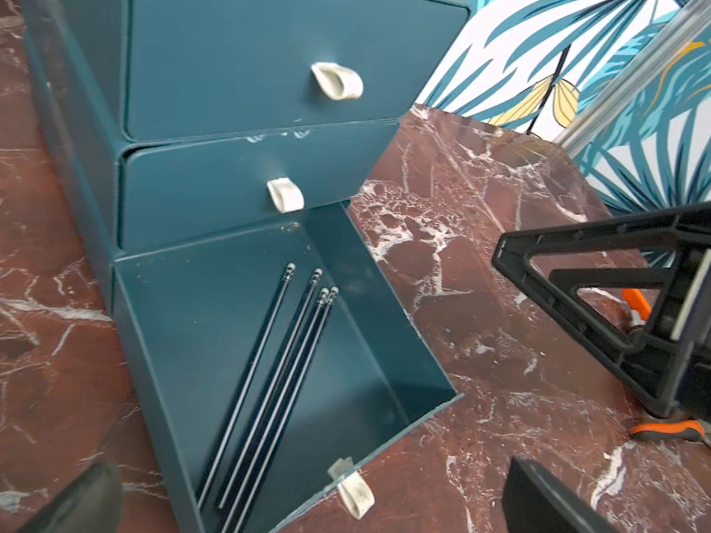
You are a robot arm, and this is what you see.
the drawer near (194, 188) lateral offset relative to the gripper (cm) = 6.2 to the left
the drawer near (194, 188) approach depth from the gripper tips (cm) = 14.1
fingers-to-drawer near (194, 188) vertical offset, gripper frame (cm) = 1.8 up
